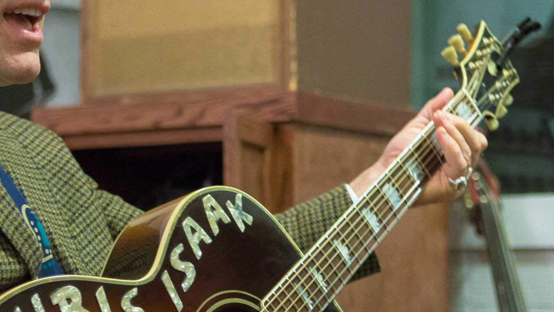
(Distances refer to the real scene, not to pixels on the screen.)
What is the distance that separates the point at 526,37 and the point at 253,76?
62 cm

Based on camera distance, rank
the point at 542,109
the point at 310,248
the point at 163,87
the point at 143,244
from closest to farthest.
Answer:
the point at 143,244, the point at 310,248, the point at 163,87, the point at 542,109

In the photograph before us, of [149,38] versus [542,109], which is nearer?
[149,38]

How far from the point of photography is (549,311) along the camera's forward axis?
6.99ft

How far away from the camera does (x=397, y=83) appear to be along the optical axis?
207cm

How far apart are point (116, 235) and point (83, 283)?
0.44m

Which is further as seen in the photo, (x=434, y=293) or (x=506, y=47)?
(x=434, y=293)

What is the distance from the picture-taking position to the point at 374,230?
144 centimetres

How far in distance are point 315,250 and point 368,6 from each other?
0.79 meters

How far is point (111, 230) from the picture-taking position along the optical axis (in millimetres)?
1532

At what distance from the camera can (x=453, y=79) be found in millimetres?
2441

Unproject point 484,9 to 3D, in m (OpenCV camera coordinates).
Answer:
(0.52, -0.37, 2.42)

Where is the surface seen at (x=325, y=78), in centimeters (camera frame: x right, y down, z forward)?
(9, -15, 184)

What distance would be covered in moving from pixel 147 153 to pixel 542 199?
884mm

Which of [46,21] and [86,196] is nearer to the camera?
[86,196]

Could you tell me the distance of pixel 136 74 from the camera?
193 centimetres

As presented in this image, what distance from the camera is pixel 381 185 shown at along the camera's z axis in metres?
1.49

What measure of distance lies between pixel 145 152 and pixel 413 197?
0.70 m

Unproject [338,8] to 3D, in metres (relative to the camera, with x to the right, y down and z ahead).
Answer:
(0.12, -0.29, 1.89)

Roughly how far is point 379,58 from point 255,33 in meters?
0.33

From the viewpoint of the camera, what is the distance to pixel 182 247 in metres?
1.20

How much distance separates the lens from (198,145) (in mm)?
1900

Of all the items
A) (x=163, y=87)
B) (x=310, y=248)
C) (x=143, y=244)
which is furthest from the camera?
(x=163, y=87)
